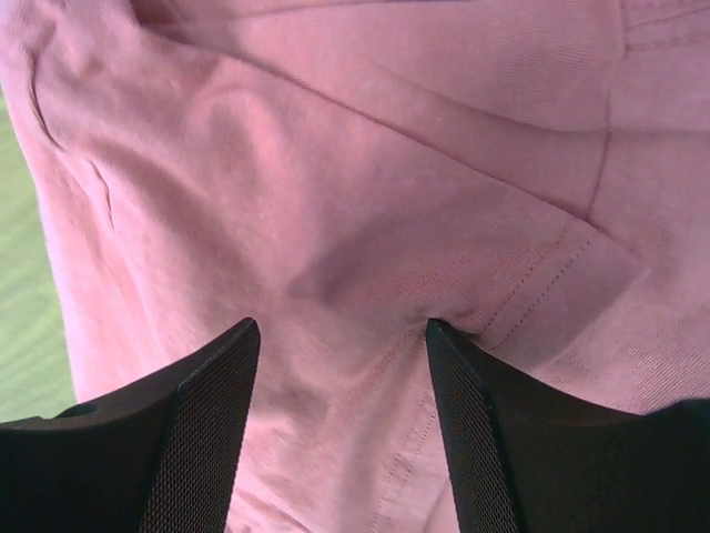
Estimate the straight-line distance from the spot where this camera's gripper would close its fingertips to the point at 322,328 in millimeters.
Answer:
7

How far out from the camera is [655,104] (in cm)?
10.6

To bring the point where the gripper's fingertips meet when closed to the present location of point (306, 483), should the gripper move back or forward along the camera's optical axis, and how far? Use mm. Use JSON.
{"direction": "forward", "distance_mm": 41}

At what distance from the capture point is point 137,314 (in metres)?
0.188

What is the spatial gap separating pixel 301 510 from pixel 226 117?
172 millimetres

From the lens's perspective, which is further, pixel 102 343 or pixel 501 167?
pixel 102 343

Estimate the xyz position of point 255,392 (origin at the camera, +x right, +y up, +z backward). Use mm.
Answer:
(-40, -49, -172)

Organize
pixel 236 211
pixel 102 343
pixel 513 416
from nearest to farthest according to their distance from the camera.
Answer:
1. pixel 513 416
2. pixel 236 211
3. pixel 102 343

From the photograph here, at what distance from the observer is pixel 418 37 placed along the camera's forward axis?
0.383 feet

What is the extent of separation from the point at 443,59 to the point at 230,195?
82 millimetres

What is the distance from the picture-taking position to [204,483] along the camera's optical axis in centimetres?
9.6

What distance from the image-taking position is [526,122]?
11.7cm

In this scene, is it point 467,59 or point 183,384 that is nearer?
point 183,384

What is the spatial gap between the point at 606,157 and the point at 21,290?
0.868 feet

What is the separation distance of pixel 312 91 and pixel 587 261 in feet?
0.313

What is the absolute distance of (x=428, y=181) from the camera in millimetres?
129

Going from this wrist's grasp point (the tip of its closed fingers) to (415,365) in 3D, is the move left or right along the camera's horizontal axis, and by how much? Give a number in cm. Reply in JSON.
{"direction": "right", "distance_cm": 2.6}

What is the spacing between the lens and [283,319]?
0.516 ft

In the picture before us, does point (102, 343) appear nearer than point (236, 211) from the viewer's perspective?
No

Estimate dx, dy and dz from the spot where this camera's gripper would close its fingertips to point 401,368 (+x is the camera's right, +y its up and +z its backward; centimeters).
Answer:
(2.1, -1.6, -0.7)

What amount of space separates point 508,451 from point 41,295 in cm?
23.7

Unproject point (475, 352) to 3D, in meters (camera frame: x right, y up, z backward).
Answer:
(0.029, -0.021, -0.109)

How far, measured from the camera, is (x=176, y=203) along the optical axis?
0.157 m

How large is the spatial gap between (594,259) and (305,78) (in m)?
0.100

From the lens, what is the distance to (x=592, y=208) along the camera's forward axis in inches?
4.70

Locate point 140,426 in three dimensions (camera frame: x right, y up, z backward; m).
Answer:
(-0.035, -0.025, -0.069)

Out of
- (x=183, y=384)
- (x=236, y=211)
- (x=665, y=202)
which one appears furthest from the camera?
(x=236, y=211)
